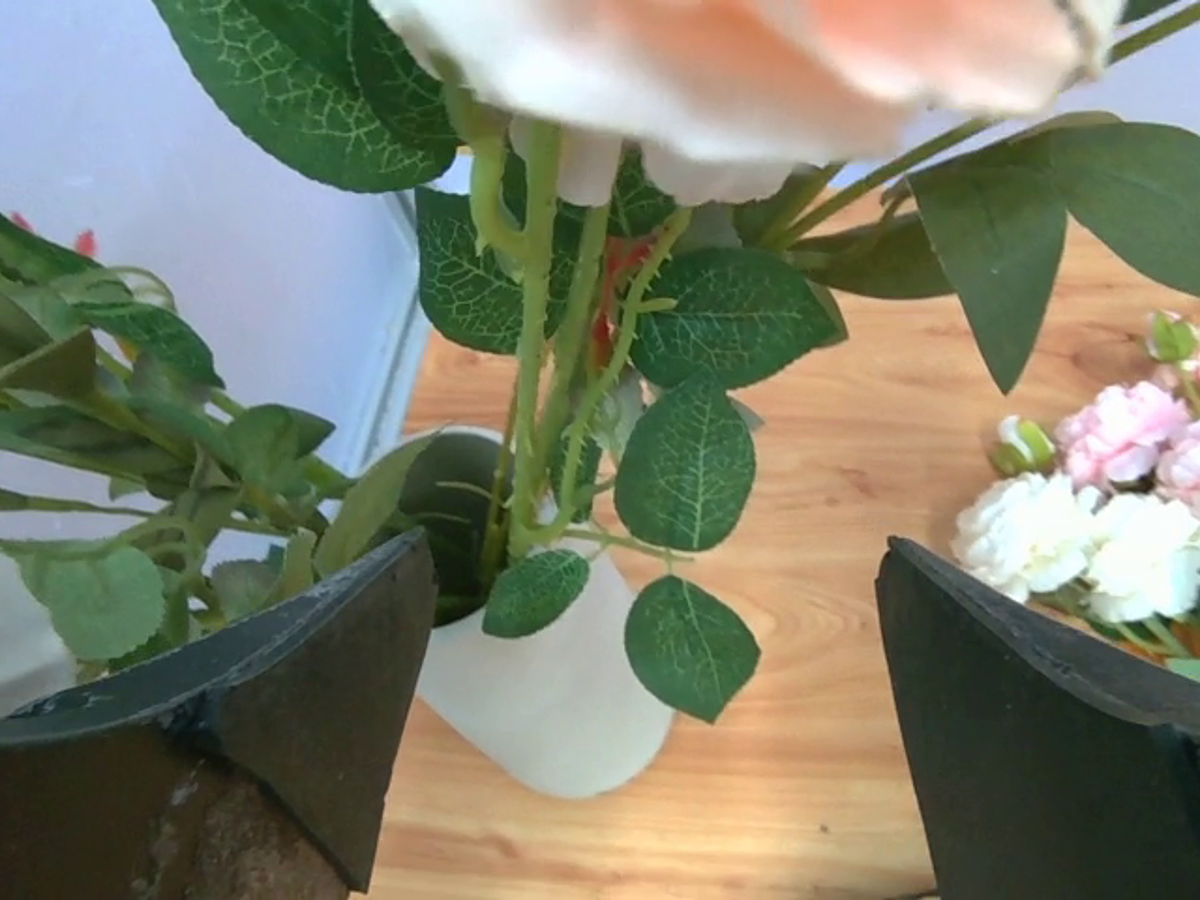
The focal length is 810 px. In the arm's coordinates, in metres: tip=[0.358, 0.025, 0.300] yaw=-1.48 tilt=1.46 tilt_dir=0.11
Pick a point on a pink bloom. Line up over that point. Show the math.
Pink bloom: pixel (1114, 435)
Spot straight below the gripper: (683, 643)
Gap right in the picture ≈ 0.204 m
Gap up in the picture ≈ 0.166 m
Picture right, in the arm's axes = (cos(yaw), sin(yaw)) = (cos(-1.48), sin(-1.48)) = (0.091, -0.996)
Picture up, in the arm's axes = (-sin(yaw), cos(yaw)) = (0.996, 0.091)
Move = gap right * picture right + gap up * picture up = 0.204 * (0.091, -0.996) + 0.166 * (0.996, 0.091) = (0.184, -0.188) m
New position = tip + move = (0.358, 0.025) + (0.184, -0.188) = (0.542, -0.163) m
Length of the move = sqrt(0.184^2 + (-0.188)^2) = 0.263 m
Already lined up (within 0.02 m)? 0.263 >= 0.02, so no
